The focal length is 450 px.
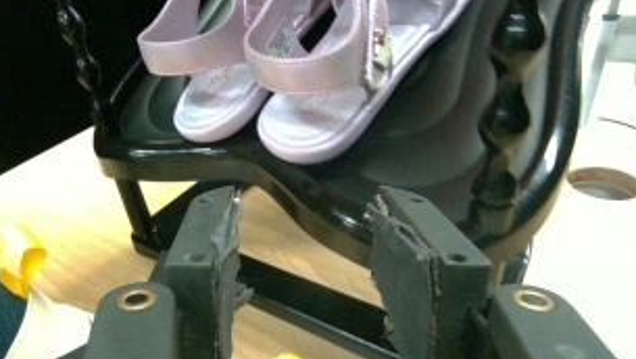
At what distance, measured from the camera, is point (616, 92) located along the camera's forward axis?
5.145 feet

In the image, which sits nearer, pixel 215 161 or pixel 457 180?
pixel 457 180

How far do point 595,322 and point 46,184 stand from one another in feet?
1.587

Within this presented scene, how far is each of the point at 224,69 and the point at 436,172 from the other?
131 mm

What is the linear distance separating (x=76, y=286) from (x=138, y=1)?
127.4cm

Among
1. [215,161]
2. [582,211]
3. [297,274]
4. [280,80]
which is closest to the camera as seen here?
[280,80]

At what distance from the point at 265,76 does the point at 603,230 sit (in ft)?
0.879

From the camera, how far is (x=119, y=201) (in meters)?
0.411

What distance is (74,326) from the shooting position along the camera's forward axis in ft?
0.774

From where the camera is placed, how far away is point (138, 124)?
299 millimetres

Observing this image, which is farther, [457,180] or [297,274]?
[297,274]

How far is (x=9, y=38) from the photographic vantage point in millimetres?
960

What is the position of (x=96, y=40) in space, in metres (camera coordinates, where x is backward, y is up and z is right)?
(-1.282, 0.409, -0.650)

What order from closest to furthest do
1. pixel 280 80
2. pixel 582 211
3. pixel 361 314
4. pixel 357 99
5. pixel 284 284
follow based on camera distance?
pixel 280 80
pixel 357 99
pixel 361 314
pixel 284 284
pixel 582 211

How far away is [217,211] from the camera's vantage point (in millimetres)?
91

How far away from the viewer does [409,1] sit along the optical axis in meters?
0.242

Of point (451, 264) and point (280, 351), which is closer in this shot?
point (451, 264)

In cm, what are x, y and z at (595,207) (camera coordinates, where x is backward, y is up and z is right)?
(-35.0, -2.1, 19.9)

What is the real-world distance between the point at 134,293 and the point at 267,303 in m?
0.224

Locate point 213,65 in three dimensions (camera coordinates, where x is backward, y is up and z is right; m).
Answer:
(-0.215, 0.054, -0.050)

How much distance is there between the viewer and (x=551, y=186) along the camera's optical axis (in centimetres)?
18.7

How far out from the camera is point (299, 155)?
0.212m

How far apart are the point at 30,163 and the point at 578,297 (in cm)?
54.2
